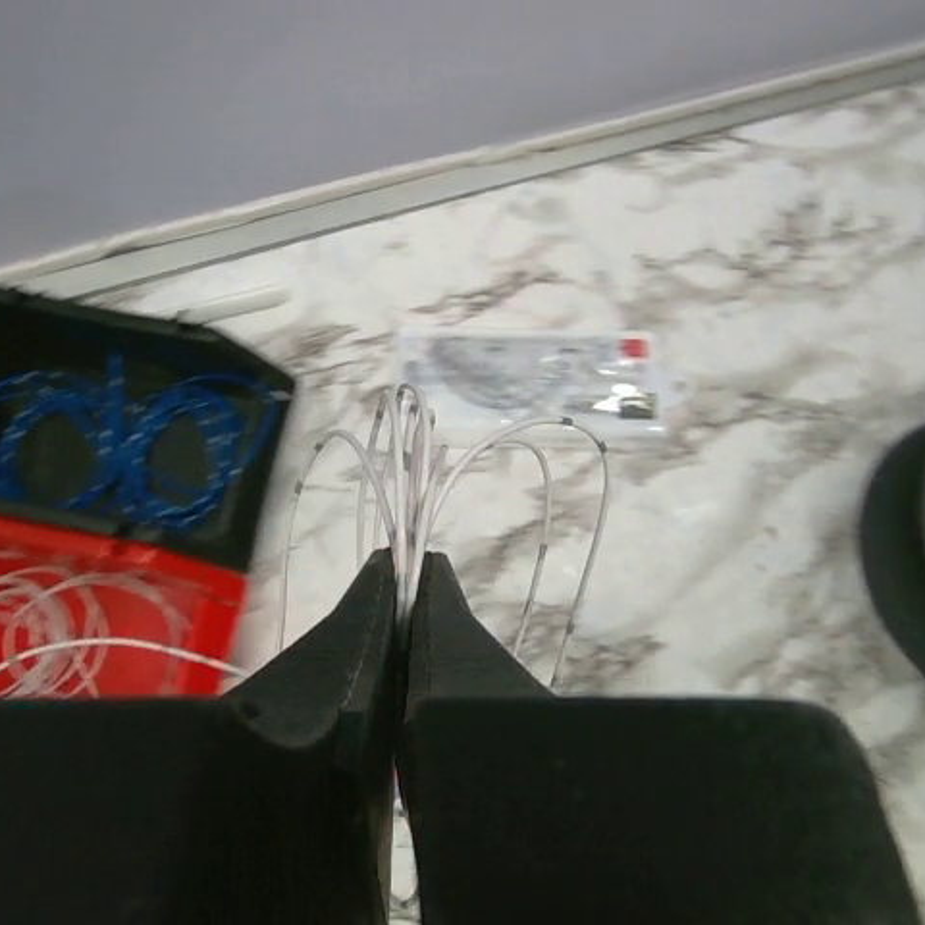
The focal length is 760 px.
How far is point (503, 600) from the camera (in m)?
0.46
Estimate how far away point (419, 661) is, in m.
0.09
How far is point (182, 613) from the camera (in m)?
0.44
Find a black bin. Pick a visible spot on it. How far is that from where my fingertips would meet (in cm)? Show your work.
Where the fingertips would meet: at (411, 567), depth ≈ 14.9 cm
Black bin: at (0, 336), depth ≈ 41.5 cm
Forward = object depth - fingertip depth = 41.5 - 14.9 = 26.6 cm
Right of the fingertips ≈ -24.0 cm
Down from the fingertips ≈ -9.4 cm
Total distance = sqrt(forward^2 + right^2 + down^2) = sqrt(26.6^2 + (-24.0)^2 + (-9.4)^2) = 37.0 cm
